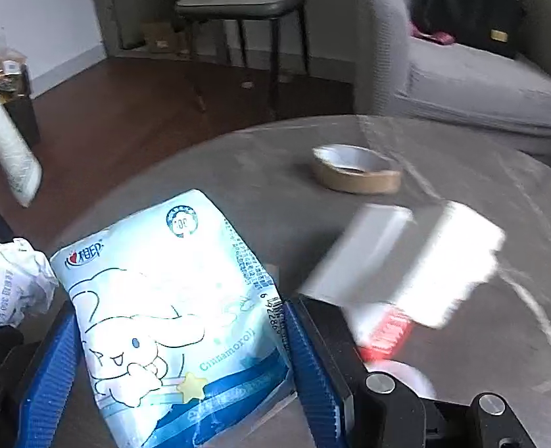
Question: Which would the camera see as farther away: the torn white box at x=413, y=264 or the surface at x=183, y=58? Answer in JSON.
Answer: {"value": "surface at x=183, y=58"}

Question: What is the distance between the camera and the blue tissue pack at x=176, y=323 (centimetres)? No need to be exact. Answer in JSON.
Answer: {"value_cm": 11}

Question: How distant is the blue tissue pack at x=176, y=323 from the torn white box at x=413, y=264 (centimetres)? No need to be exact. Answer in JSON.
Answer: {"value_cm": 11}

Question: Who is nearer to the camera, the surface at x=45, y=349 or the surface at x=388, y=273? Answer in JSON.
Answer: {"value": "surface at x=45, y=349"}

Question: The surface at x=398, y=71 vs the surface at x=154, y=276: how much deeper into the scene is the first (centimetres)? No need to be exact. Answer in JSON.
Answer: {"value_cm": 75}

